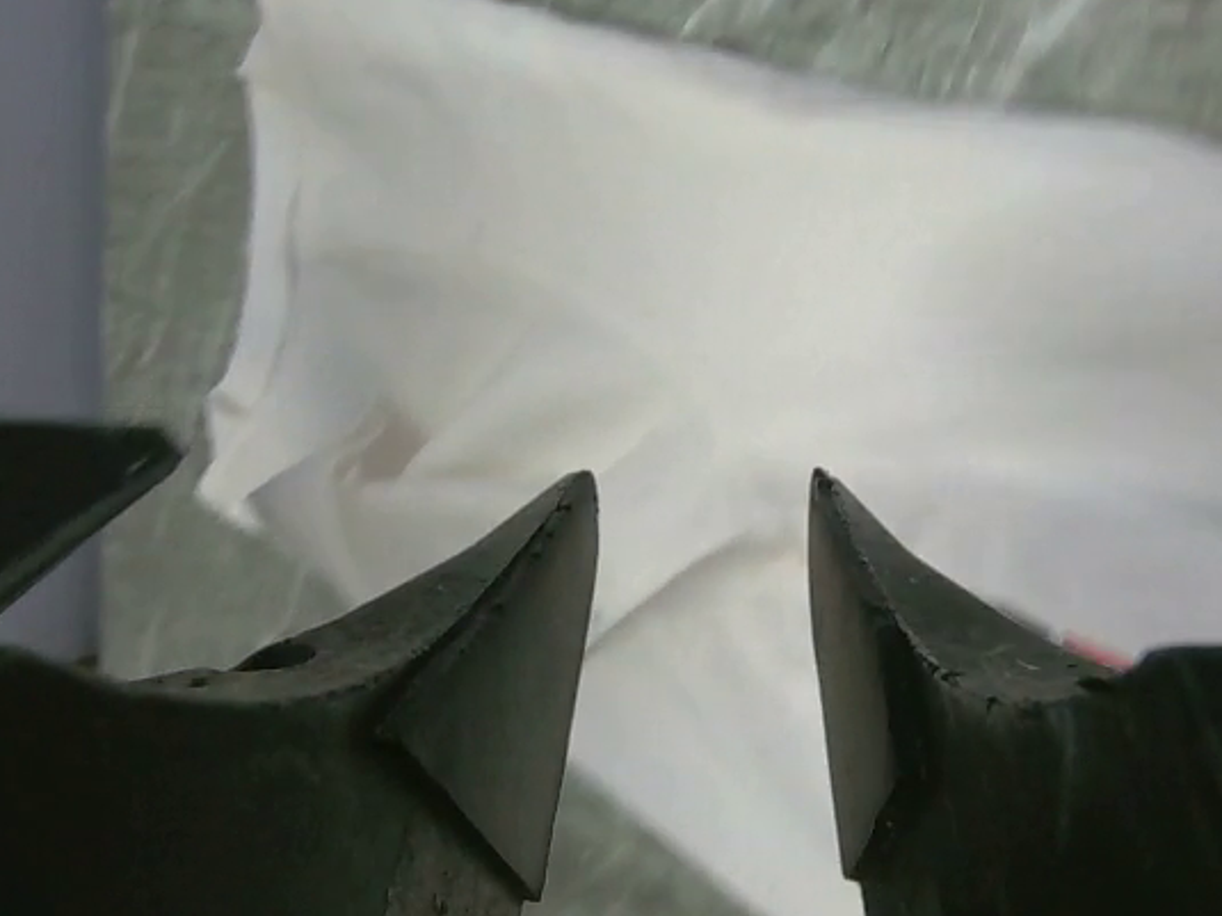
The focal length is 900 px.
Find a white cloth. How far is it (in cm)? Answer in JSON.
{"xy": [1120, 368], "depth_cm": 21.4}
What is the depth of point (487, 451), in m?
0.331
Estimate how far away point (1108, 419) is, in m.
0.217
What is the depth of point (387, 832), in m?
0.062
